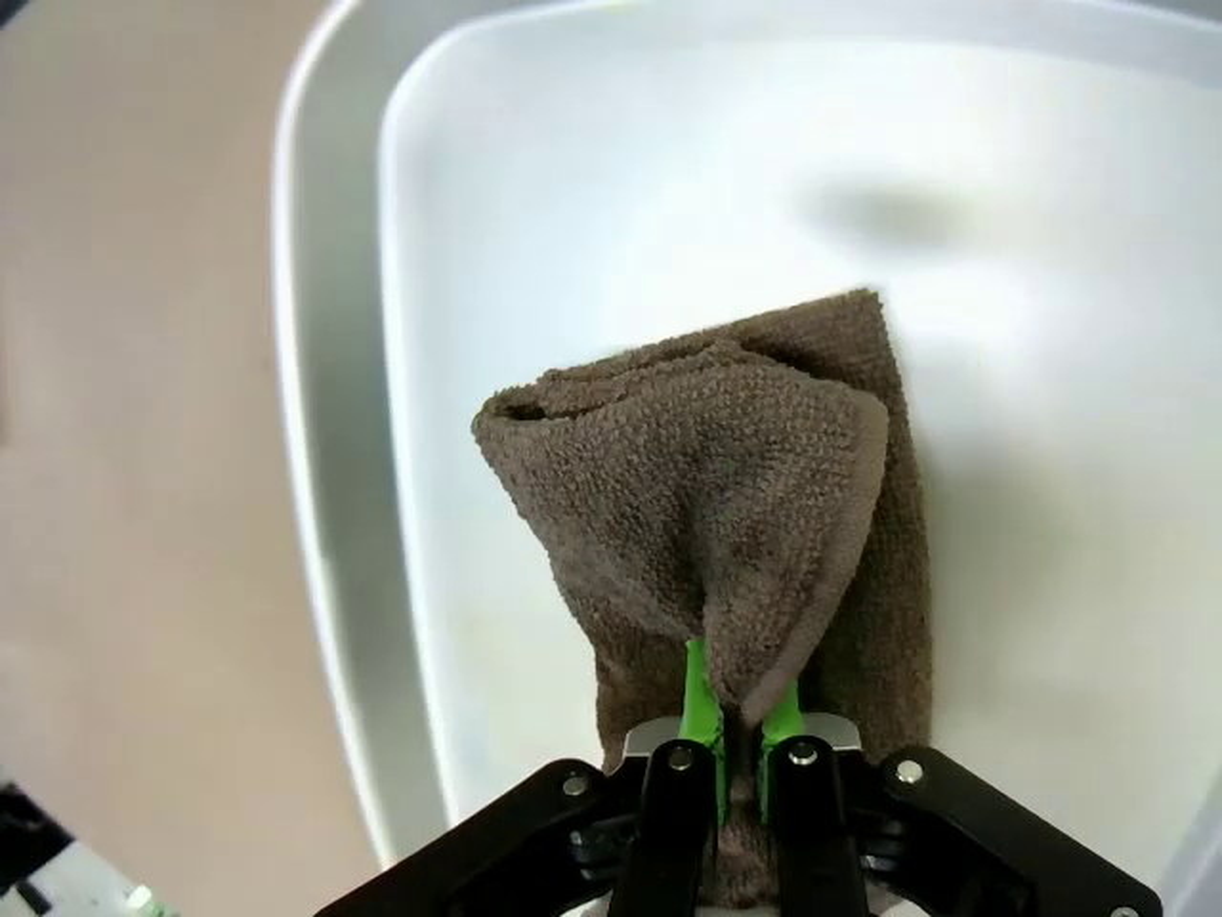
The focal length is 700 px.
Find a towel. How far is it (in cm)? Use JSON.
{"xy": [724, 516], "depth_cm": 12.3}
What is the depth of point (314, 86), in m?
0.140
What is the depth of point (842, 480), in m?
0.112
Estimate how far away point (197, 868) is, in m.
0.310
